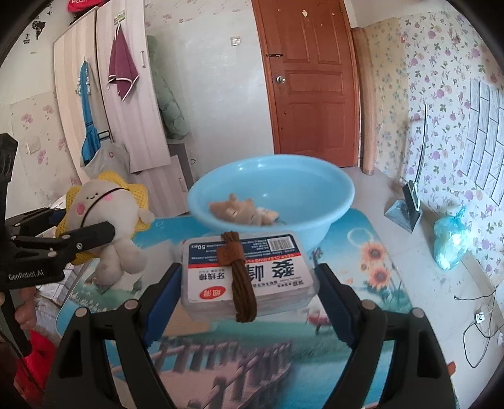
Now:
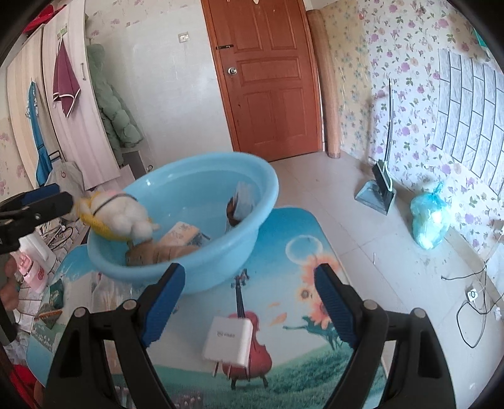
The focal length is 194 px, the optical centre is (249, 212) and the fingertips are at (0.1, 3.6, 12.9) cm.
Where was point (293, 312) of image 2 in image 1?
[357, 278]
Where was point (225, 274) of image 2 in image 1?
[305, 248]
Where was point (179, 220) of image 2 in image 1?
[258, 205]
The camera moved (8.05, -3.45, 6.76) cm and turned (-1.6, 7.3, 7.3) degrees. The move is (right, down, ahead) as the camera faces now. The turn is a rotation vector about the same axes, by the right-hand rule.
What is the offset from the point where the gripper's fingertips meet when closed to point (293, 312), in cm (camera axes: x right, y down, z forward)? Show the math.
Same point in image 1: (357, 278)
Lens distortion: significant, but it mostly cancels in the depth
Corrected for the turn = (357, 278) rotated by (1.6, -7.3, -7.3) degrees = (332, 256)
Parallax in y = 256 - 312 = -56 px
Pixels from centre = 256 - 212 = 44 px
Depth = (focal length × move down - pixels from centre × move ahead) / parallax = (194 × (-3.45) - 44 × 6.76) / (-56) = (-669.3 - 297.44) / (-56) = -966.74 / (-56) = 17.3 cm
Right of the camera ≈ 4.4 cm
Down from the camera ≈ 10.2 cm
Offset = (right, down, depth) - fingertips = (4.4, 10.2, 17.3) - (0.1, 3.6, 12.9) = (4.3, 6.6, 4.4) cm
Would the fingertips close on that exact spot? no
